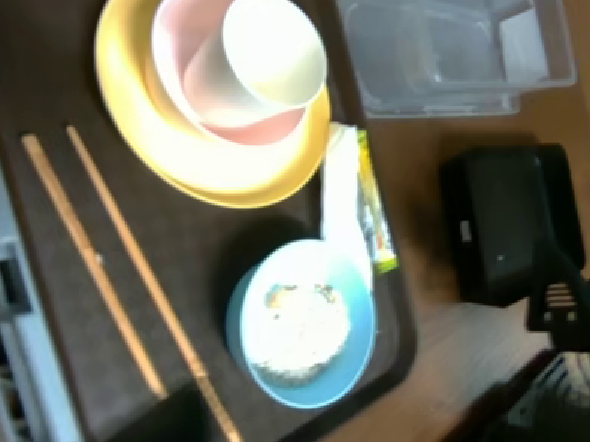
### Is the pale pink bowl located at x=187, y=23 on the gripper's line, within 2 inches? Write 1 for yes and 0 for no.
0

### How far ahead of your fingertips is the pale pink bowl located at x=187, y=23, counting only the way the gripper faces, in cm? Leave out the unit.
27.8

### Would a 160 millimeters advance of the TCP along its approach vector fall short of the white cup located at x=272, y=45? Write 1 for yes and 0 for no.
1

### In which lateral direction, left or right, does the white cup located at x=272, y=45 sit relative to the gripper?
left

